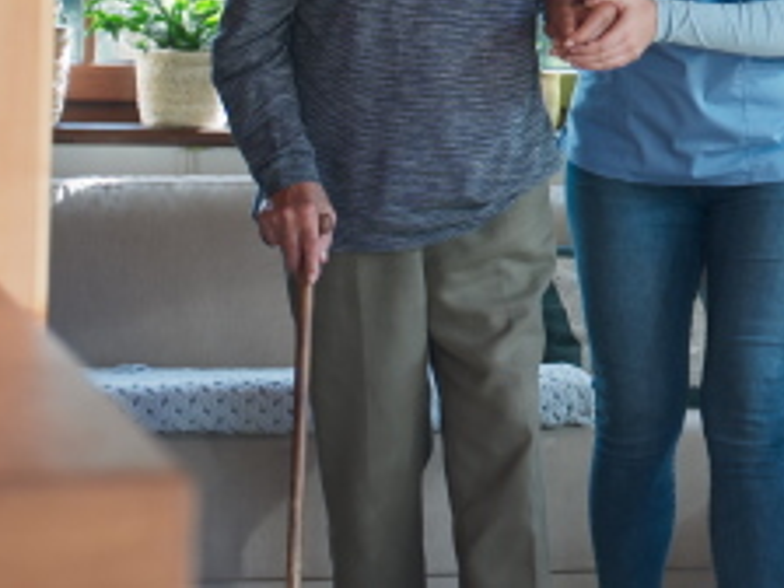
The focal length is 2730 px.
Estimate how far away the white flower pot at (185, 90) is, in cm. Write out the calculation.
Opposite edges: (135, 98), (219, 98)
Actual size ≈ 14.9 cm
Size in pixels = 219 − 135 = 84 px
Distance = focal length × actual size / size in pixels = 2730 × 14.9 / 84 = 484.2 cm
